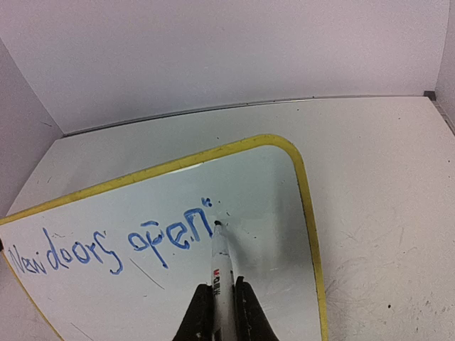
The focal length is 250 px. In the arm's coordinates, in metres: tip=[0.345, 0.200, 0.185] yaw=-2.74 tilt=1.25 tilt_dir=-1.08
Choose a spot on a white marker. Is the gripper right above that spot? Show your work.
White marker: at (222, 264)
Where the gripper would land: (271, 336)
Offset right in the image: about -0.003 m
Offset up in the image: about 0.014 m
Image right, in the arm's axes = (cos(yaw), sin(yaw)) = (cos(-2.74), sin(-2.74)) = (-0.920, -0.391)
Image up, in the arm's axes = (-sin(yaw), cos(yaw)) = (0.391, -0.920)
Move = offset right * image right + offset up * image up = -0.003 * (-0.920, -0.391) + 0.014 * (0.391, -0.920) = (0.008, -0.012) m
Target = tip + move = (0.345, 0.200) + (0.008, -0.012) = (0.353, 0.188) m
Length of the move = sqrt(0.008^2 + (-0.012)^2) = 0.014 m
Lined up (within 0.02 m)? 0.014 < 0.02, so yes
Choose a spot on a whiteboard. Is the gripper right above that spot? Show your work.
Whiteboard: at (109, 257)
Where the gripper would land: (271, 336)
Offset right in the image: about -0.096 m
Offset up in the image: about 0.040 m
Image right, in the arm's axes = (cos(yaw), sin(yaw)) = (cos(-2.74), sin(-2.74)) = (-0.920, -0.391)
Image up, in the arm's axes = (-sin(yaw), cos(yaw)) = (0.391, -0.920)
Move = offset right * image right + offset up * image up = -0.096 * (-0.920, -0.391) + 0.040 * (0.391, -0.920) = (0.104, 0.001) m
Target = tip + move = (0.345, 0.200) + (0.104, 0.001) = (0.449, 0.201) m
Length of the move = sqrt(0.104^2 + 0.001^2) = 0.104 m
Lined up (within 0.02 m)? 0.104 >= 0.02, so no
